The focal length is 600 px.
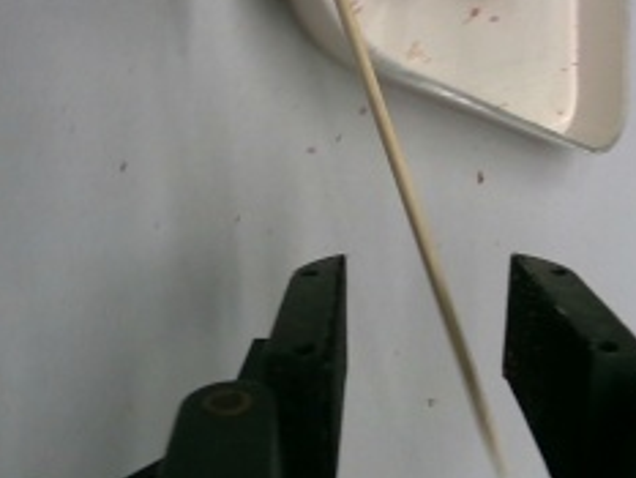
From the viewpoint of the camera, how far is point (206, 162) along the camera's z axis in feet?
0.414

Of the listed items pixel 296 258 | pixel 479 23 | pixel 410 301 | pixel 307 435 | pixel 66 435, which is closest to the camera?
pixel 307 435

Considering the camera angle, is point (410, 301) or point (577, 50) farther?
point (577, 50)

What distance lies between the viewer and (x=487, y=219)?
18.5 centimetres

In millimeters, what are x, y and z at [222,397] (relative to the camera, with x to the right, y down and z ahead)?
(-11, 18, 70)

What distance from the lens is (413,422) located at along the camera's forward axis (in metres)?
0.160

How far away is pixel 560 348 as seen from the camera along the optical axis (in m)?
0.076

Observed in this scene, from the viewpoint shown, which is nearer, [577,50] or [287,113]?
[287,113]

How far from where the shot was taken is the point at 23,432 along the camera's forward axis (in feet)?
0.334

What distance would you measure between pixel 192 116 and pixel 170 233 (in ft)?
0.081

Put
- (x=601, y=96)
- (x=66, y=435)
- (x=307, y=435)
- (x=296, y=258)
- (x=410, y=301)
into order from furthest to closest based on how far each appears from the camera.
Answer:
(x=601, y=96) → (x=410, y=301) → (x=296, y=258) → (x=66, y=435) → (x=307, y=435)

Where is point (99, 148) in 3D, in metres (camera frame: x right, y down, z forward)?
(-0.039, -0.016, 0.113)

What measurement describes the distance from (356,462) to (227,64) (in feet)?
0.324

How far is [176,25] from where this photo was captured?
12.4cm

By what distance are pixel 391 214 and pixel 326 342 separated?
0.088 meters

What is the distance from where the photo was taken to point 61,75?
0.361 feet

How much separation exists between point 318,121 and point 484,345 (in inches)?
3.48

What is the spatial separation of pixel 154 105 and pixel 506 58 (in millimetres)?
121

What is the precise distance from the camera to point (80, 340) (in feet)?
0.357

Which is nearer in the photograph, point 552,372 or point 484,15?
point 552,372

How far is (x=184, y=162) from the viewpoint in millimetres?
123

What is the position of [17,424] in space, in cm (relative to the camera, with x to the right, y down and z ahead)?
(-4.9, 3.1, 10.2)
